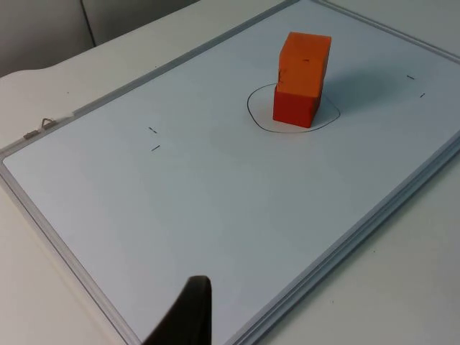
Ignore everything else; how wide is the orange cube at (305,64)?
It's about 0.052 metres across.
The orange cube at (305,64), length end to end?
My estimate is 0.112 metres.
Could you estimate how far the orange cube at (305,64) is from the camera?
Maybe 0.491 metres.
